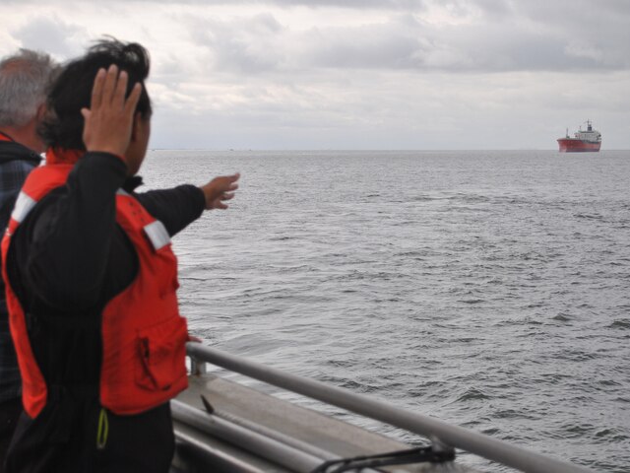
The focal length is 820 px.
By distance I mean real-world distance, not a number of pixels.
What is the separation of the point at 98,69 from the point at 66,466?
888 millimetres

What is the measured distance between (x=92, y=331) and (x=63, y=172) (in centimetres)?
34

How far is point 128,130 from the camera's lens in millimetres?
1683

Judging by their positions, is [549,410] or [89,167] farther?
[549,410]

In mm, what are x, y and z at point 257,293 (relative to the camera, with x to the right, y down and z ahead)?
(-1597, 1570, 22729)

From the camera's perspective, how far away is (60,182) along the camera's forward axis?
1.72 metres

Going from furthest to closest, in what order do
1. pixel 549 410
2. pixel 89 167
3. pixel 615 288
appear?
pixel 615 288 → pixel 549 410 → pixel 89 167

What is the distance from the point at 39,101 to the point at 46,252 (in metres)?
1.07

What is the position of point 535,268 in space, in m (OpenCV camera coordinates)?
(7.68, 1.12, 28.55)

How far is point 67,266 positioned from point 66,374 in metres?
0.34

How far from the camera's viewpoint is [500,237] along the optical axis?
121 feet

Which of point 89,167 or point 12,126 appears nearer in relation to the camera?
point 89,167

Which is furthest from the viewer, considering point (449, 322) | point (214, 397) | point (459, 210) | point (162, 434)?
point (459, 210)

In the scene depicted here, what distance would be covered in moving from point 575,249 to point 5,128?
33.1 m

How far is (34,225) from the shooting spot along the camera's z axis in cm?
162

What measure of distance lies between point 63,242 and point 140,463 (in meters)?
0.62

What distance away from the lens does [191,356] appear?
9.36 ft

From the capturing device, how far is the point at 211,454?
250 centimetres

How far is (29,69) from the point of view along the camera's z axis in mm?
2452

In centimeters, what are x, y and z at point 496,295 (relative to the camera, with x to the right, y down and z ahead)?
(518, 167, 2334)

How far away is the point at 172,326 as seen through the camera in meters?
1.81

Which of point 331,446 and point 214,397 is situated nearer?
point 331,446

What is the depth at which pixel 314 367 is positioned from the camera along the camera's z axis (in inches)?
613
